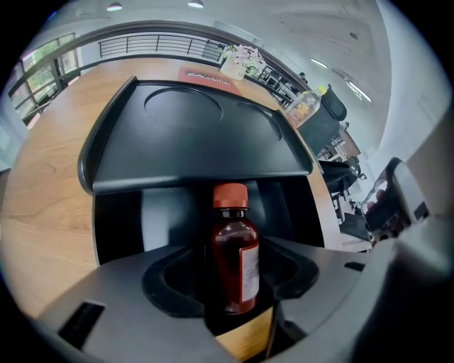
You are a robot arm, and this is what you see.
**Question:** What length does the orange-red cap have?
**Answer:** Roughly 27 millimeters.

**Question:** Find the true width of the orange-red cap.
**Answer:** Roughly 19 millimeters.

**Question:** Give the depth of the pale label relative to the camera.
**Answer:** Roughly 66 millimeters.

